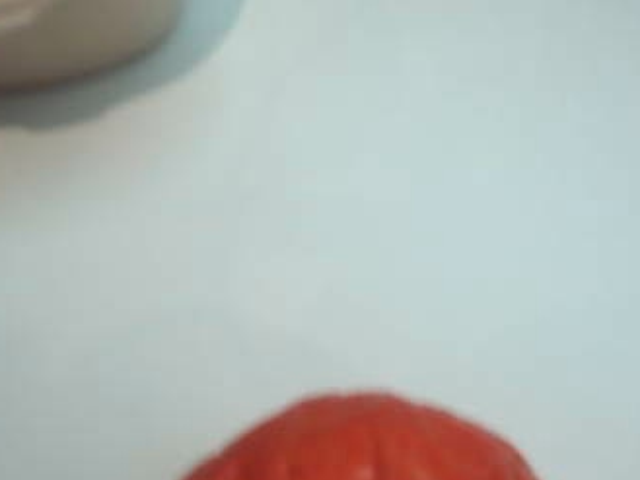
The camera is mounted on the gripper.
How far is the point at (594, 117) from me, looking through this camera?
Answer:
232 millimeters
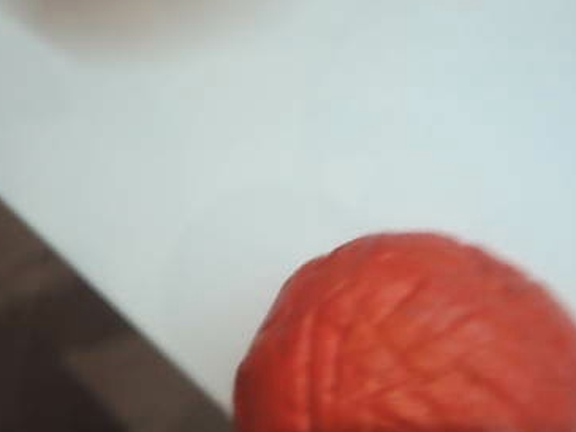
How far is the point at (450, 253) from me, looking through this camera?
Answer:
154 millimeters
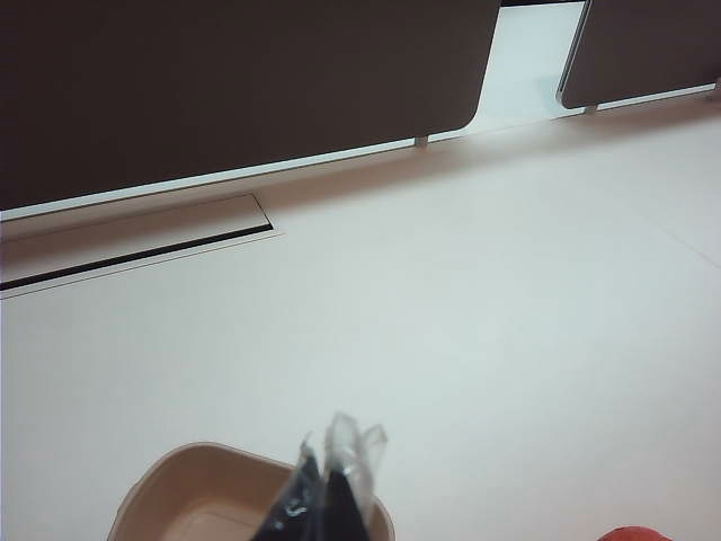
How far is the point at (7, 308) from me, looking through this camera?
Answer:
549 millimeters
